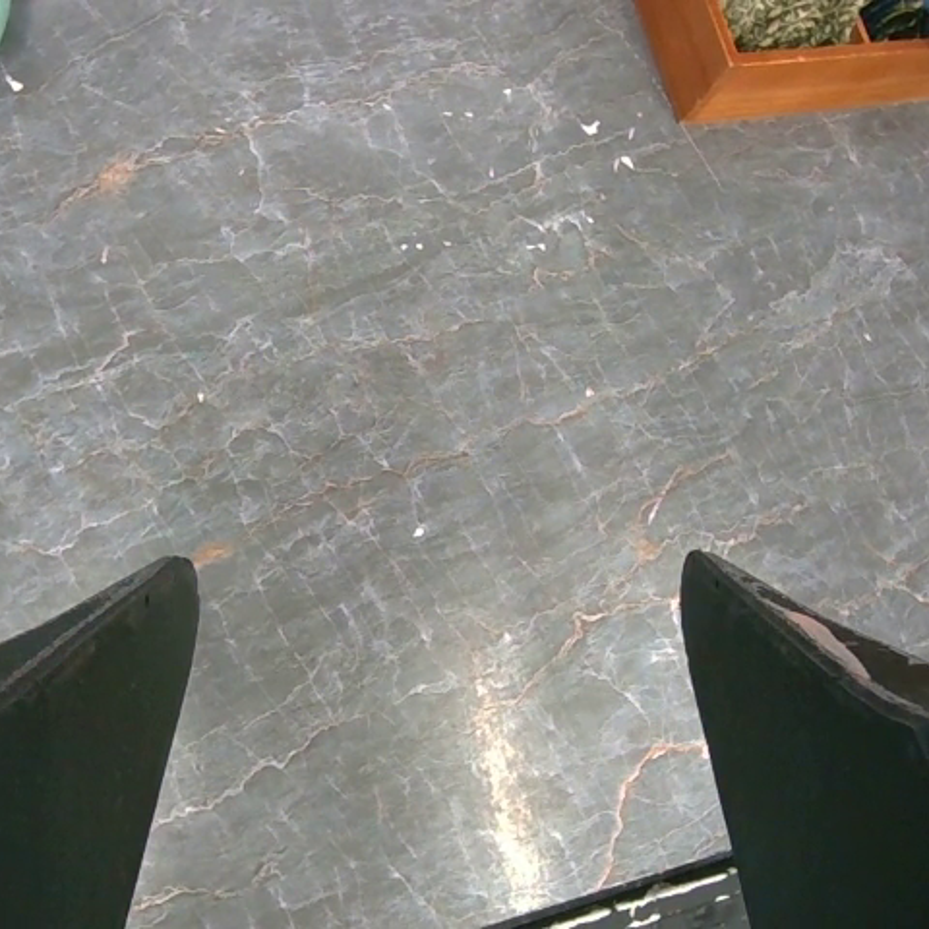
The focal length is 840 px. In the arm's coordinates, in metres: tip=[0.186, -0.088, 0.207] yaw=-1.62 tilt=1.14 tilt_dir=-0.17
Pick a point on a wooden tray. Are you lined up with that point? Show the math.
Wooden tray: at (732, 86)
Where the gripper would land if lowered vertically: (320, 628)
Error right in the picture ≈ 0.193 m
Error up in the picture ≈ 0.264 m
Picture right, in the arm's axes = (cos(yaw), sin(yaw)) = (cos(-1.62), sin(-1.62)) = (-0.049, -0.999)
Picture up, in the arm's axes = (-sin(yaw), cos(yaw)) = (0.999, -0.049)
Move = error right * picture right + error up * picture up = 0.193 * (-0.049, -0.999) + 0.264 * (0.999, -0.049) = (0.254, -0.206) m
Goal = tip + move = (0.186, -0.088) + (0.254, -0.206) = (0.440, -0.294) m
Distance to move = sqrt(0.254^2 + (-0.206)^2) = 0.327 m
Lined up (within 0.02 m)? 0.327 >= 0.02, so no
